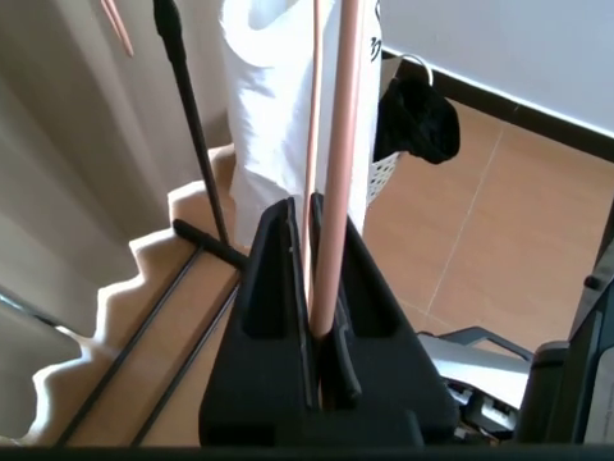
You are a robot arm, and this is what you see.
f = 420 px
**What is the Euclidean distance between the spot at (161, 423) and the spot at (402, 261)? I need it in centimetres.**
79.2 centimetres.

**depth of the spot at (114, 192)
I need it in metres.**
0.919 metres.

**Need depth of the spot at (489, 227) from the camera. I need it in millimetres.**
1331 millimetres.

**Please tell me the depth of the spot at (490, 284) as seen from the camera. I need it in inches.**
48.7 inches.

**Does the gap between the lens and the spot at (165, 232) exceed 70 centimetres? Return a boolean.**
True

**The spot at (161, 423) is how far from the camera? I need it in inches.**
39.2 inches.

